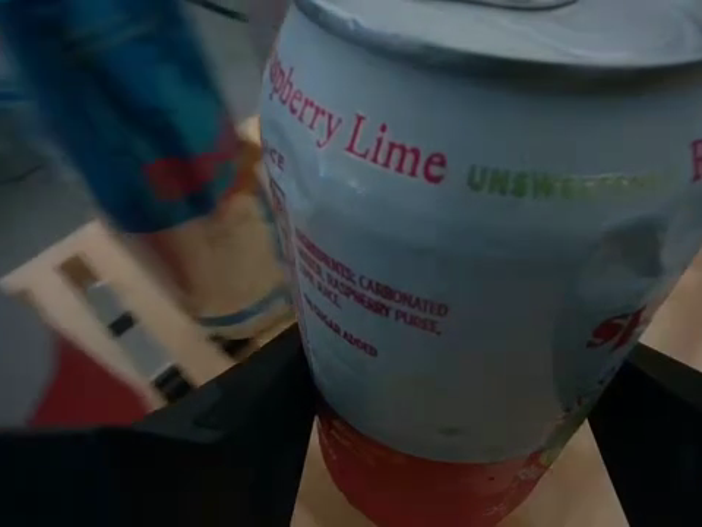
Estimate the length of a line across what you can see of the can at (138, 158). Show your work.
Physical size ≈ 4.1 cm
Edge pixels: (89, 185), (225, 111)
Apparent size = √((225 − 89)² + (185 − 111)²) = 155 px
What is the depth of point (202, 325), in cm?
17.9
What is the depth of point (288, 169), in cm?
5.8
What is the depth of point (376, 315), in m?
0.060
